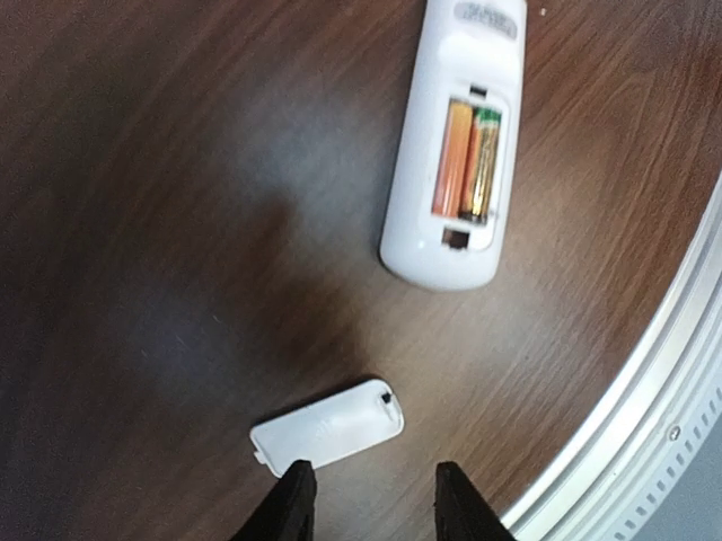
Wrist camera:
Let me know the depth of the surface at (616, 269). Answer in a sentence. The camera sees the surface at (616, 269) at a depth of 162 mm.
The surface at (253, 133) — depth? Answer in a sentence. The surface at (253, 133) is at a depth of 134 mm.
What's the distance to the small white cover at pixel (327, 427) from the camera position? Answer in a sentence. In this image, the depth of the small white cover at pixel (327, 427) is roughly 144 mm.
